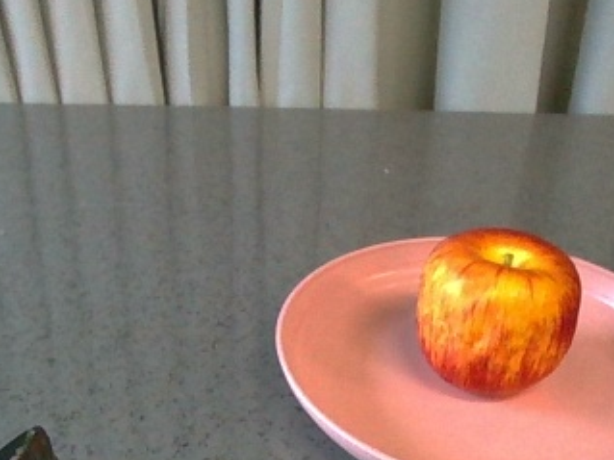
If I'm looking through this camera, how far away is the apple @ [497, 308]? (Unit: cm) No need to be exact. 31 centimetres
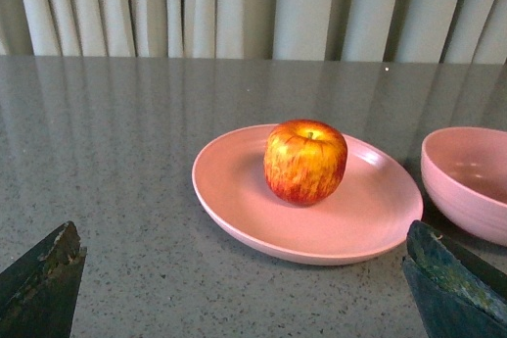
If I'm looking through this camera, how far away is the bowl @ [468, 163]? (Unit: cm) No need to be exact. 37 centimetres
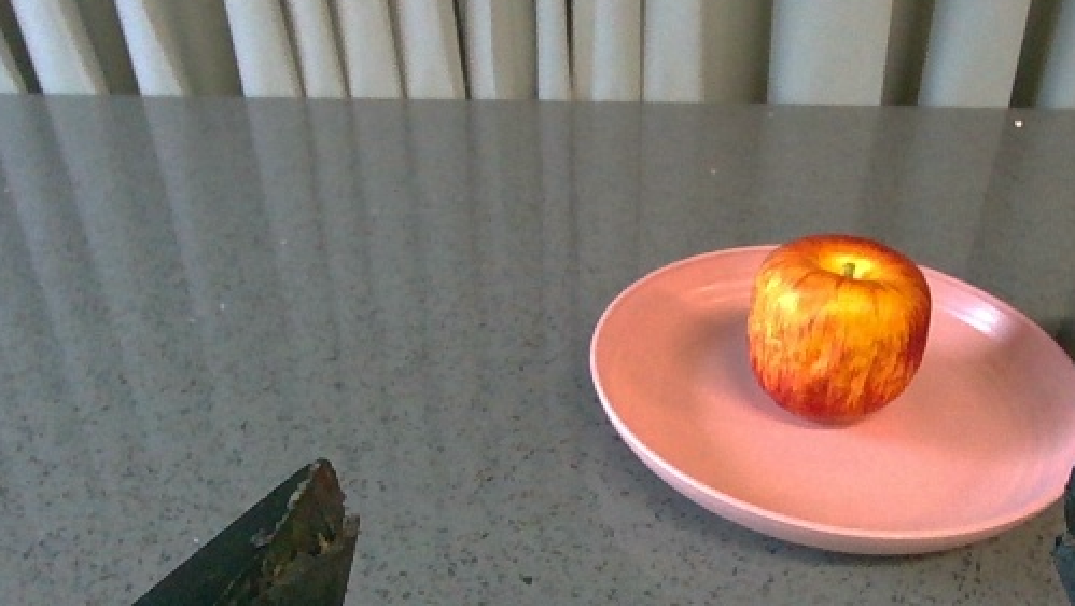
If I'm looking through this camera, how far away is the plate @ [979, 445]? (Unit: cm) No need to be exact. 33 centimetres
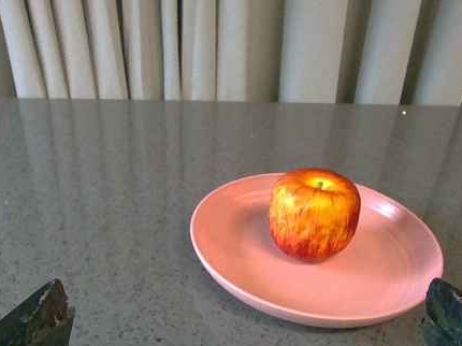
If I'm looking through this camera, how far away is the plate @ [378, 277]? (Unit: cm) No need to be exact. 33 centimetres
